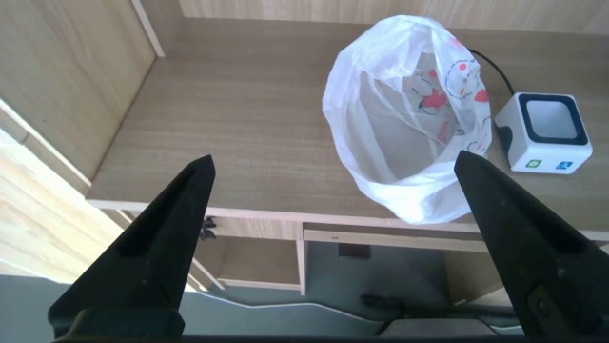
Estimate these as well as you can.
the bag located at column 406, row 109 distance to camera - 54.7 centimeters
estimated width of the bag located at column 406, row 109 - 23.9 centimeters
